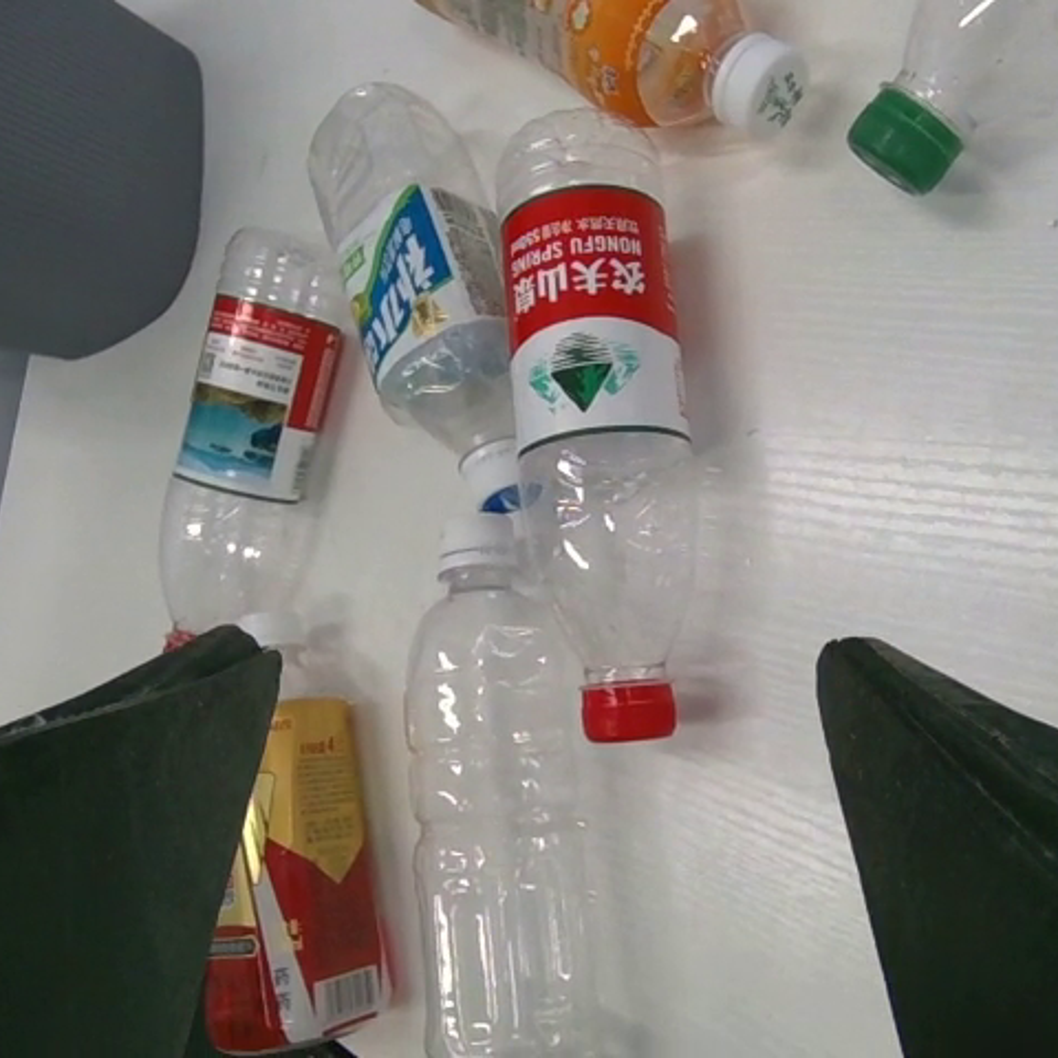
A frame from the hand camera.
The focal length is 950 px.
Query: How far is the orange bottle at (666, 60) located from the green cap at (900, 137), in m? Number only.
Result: 0.093
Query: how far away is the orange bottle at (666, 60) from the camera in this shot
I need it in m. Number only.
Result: 0.328
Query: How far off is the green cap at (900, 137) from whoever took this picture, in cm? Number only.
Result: 27.8
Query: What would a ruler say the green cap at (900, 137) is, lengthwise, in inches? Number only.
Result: 1.2
